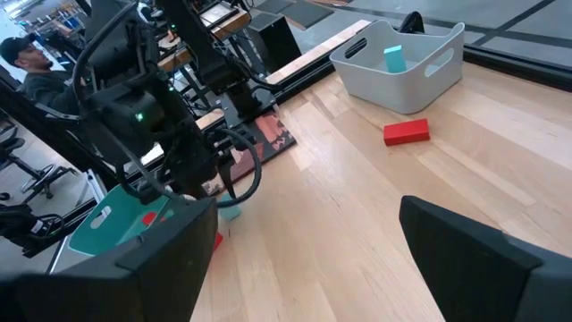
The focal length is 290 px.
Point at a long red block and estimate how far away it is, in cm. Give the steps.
Location: (406, 132)
Edges: (384, 135), (428, 129)
Apparent span = sqrt((428 - 384)**2 + (135 - 129)**2) = 44 px
Physical span ~ 5.9 cm
Depth = focal length * physical span / apparent span = 290 * 5.9 / 44 = 38.9 cm
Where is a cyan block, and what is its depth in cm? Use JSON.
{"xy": [391, 53], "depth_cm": 49.3}
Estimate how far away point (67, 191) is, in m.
3.133
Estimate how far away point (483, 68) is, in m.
0.456
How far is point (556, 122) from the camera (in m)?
0.336
